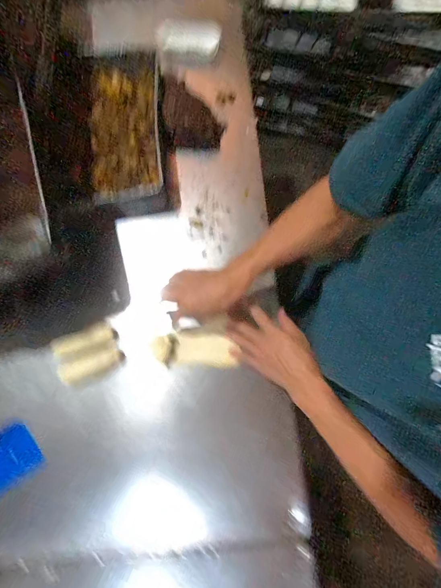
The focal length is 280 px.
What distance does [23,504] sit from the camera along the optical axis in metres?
0.460

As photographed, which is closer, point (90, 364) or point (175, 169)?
point (90, 364)

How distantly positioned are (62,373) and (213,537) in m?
0.368

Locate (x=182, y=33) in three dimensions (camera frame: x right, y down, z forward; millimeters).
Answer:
(-89, -611, 653)

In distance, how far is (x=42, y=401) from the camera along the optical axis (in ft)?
1.583

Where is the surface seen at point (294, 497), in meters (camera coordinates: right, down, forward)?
(0.124, 0.339, 0.465)

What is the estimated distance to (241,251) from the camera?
0.550 meters

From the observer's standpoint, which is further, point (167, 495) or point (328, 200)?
point (167, 495)

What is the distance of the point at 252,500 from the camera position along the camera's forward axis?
471 mm

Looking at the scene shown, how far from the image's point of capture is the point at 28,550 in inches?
17.53

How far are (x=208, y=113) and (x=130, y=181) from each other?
232 mm

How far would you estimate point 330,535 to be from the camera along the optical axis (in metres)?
0.442

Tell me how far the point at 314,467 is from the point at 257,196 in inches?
20.58

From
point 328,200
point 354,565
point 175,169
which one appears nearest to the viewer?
point 328,200

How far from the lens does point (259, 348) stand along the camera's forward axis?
44.5 centimetres

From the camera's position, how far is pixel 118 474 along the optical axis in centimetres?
47.8

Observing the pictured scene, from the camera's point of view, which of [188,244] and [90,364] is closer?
[90,364]

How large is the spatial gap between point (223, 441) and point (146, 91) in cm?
74.0

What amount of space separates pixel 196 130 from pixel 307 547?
2.582 feet

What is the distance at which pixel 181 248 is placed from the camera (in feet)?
1.886

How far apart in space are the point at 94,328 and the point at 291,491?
17.45 inches

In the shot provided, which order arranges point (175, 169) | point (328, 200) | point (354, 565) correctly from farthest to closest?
1. point (175, 169)
2. point (354, 565)
3. point (328, 200)

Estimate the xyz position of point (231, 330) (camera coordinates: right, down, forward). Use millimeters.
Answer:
(21, 66, 503)
